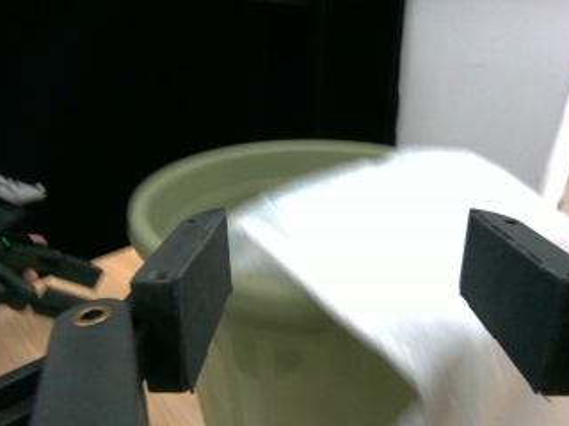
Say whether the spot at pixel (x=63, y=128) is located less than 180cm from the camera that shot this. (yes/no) yes
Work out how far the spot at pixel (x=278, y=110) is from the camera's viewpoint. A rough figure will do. 159cm
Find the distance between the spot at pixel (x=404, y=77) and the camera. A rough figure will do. 185cm
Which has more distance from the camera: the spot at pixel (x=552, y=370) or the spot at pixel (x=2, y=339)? the spot at pixel (x=2, y=339)
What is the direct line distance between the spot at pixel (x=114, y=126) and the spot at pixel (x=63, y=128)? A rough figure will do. 14cm
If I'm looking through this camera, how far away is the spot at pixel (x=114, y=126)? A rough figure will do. 119cm
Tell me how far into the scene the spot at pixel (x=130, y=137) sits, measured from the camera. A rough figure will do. 124cm
